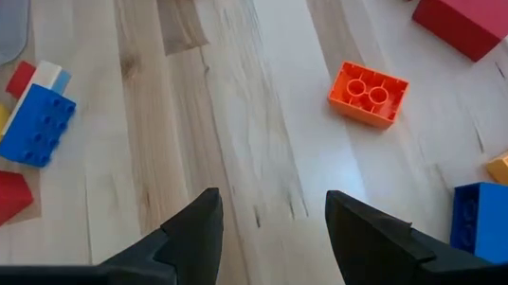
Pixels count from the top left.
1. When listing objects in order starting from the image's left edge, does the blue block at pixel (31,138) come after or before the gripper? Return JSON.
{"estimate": "before"}
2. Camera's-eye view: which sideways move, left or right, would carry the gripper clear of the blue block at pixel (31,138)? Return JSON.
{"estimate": "right"}
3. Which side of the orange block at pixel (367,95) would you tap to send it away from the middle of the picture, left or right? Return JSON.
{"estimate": "left"}
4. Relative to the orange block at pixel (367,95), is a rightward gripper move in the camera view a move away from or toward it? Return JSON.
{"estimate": "toward"}
